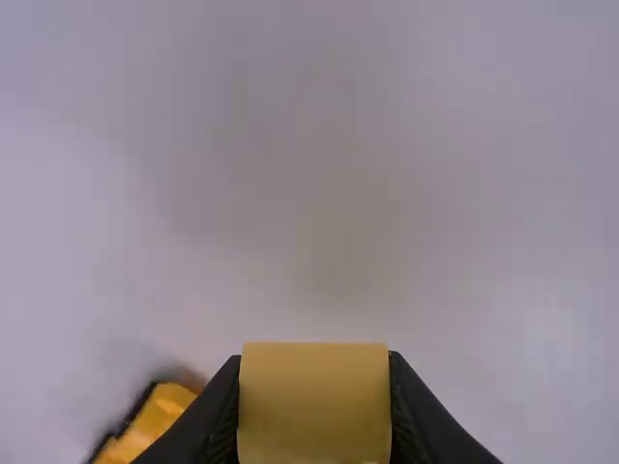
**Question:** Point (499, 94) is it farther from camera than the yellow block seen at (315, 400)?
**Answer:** yes

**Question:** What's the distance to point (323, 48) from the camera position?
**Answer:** about 11.4 cm

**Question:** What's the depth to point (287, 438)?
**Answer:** about 7.6 cm

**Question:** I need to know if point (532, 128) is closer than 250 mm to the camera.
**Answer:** yes

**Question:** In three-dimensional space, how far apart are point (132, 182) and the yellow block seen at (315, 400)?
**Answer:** about 10.5 cm

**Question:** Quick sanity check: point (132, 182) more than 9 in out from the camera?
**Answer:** no

